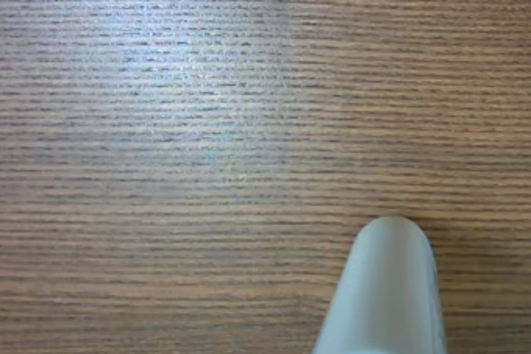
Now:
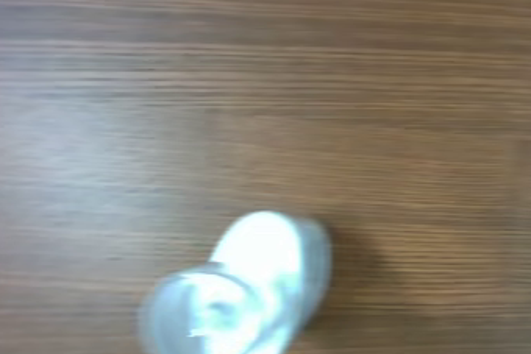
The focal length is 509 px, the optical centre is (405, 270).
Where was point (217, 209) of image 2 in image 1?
[300, 163]
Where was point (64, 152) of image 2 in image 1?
[47, 78]
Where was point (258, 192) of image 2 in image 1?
[365, 129]
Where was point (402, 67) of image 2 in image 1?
out of view
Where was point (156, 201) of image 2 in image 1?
[202, 155]
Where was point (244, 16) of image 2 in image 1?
out of view
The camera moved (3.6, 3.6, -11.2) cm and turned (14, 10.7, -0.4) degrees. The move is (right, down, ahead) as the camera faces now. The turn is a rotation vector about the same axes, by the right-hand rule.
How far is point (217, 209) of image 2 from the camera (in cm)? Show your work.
Same point in image 1: (300, 163)
Lens distortion: small
Without the rotation = (300, 163) rotated by (-14, -10.7, 0.4) degrees = (199, 286)
Parallax in y = 286 - 209 = 77 px
Pixels from centre = 286 - 270 = 16 px
Depth = (focal length * move down - pixels from centre * move ahead) / parallax = (509 * 3.6 - 16 * (-11.2)) / 77 = (1832.4 - (-179.2)) / 77 = 2011.6 / 77 = 26.1 cm
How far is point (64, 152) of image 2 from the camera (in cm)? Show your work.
Same point in image 1: (47, 78)
Lens distortion: too large to triangulate
Estimated depth ≈ 24.5 cm
